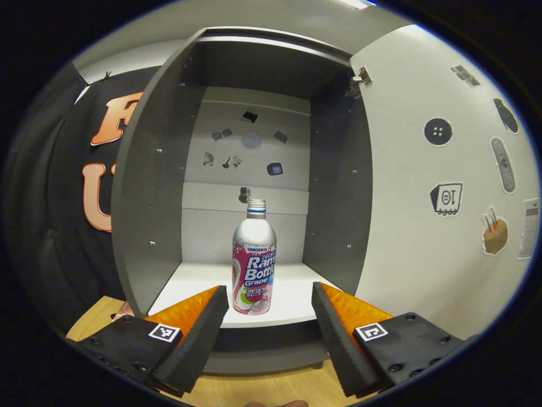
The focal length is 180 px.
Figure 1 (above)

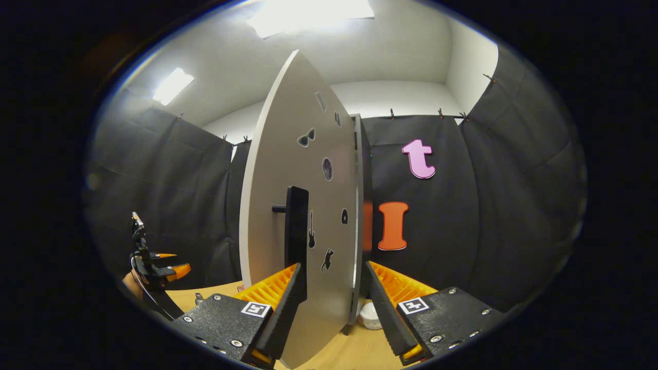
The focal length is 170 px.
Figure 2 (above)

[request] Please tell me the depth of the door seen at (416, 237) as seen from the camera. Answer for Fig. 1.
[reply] 160 mm
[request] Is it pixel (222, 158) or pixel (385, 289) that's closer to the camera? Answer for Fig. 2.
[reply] pixel (385, 289)
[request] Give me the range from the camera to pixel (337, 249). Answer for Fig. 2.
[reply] 296 mm
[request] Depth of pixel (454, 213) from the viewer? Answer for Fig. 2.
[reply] 646 mm
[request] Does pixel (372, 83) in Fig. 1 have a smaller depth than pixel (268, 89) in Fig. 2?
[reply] yes
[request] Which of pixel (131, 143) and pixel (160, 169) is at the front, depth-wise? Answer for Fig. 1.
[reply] pixel (131, 143)
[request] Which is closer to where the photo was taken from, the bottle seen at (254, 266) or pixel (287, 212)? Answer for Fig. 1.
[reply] the bottle seen at (254, 266)
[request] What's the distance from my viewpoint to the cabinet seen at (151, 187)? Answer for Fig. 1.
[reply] 238 mm
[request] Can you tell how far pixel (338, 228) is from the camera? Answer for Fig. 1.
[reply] 351 mm
